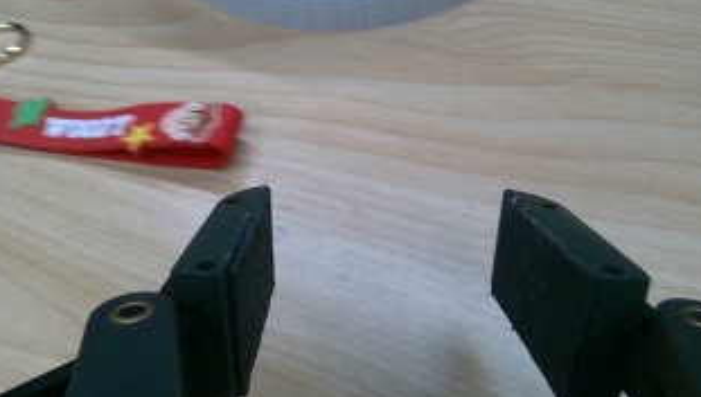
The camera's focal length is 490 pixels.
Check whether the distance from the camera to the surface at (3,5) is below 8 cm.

no

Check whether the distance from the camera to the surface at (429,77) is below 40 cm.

yes

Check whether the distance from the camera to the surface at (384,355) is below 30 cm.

yes

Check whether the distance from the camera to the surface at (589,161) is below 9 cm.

no

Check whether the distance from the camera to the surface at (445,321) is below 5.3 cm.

no

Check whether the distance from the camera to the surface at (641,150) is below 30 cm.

yes

